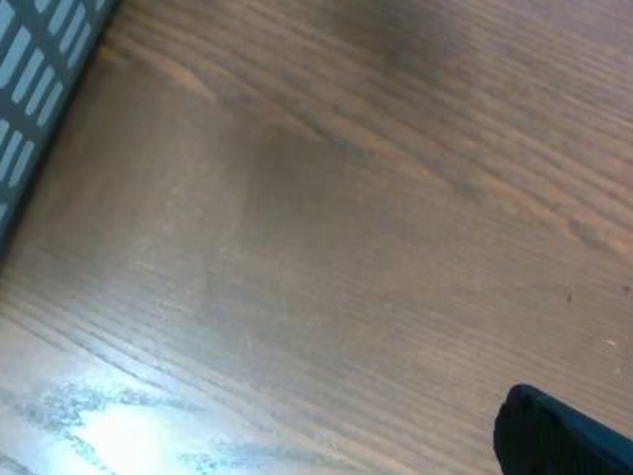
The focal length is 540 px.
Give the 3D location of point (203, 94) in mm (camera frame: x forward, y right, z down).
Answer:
(335, -73, -92)

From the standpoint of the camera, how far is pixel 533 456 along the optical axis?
9.0 centimetres

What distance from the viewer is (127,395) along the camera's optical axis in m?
0.313

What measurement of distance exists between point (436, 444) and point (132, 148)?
26.3 centimetres

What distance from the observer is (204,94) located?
13.18 inches

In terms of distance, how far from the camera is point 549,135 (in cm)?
37.1

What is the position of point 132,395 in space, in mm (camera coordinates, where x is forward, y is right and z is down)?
(313, -112, 96)

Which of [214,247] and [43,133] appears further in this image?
[214,247]

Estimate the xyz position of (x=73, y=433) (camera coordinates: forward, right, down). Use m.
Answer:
(0.305, -0.147, 0.118)

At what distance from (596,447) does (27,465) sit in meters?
0.325

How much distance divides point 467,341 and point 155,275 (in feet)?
0.653

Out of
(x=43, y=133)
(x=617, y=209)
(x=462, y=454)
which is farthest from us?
(x=617, y=209)

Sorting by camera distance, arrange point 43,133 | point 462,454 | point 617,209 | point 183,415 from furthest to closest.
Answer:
point 617,209 > point 462,454 > point 183,415 > point 43,133

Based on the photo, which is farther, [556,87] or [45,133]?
[556,87]

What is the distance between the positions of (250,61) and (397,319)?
189 millimetres

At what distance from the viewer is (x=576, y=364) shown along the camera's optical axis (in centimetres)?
36.1

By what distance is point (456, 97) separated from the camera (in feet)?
1.189

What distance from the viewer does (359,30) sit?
0.355 meters

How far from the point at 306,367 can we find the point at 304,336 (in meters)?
0.019

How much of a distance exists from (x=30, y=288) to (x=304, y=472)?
202 millimetres

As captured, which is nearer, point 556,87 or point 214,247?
point 214,247

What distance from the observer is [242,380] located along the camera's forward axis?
0.325 meters

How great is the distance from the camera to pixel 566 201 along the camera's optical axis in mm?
369
